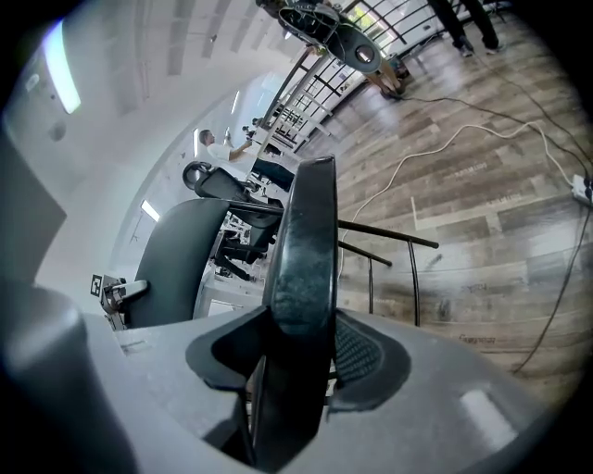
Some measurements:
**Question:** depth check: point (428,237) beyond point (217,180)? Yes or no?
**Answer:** No

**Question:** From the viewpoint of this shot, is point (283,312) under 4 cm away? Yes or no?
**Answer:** No

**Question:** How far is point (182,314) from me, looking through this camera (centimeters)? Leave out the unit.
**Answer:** 24.4

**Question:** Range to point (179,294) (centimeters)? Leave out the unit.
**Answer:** 25.2

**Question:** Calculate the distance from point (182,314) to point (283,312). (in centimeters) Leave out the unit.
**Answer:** 32.2

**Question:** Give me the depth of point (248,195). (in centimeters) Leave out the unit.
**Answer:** 102.1

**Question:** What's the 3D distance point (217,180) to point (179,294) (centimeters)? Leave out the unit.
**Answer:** 90.9

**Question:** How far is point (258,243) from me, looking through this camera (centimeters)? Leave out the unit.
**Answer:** 107.5

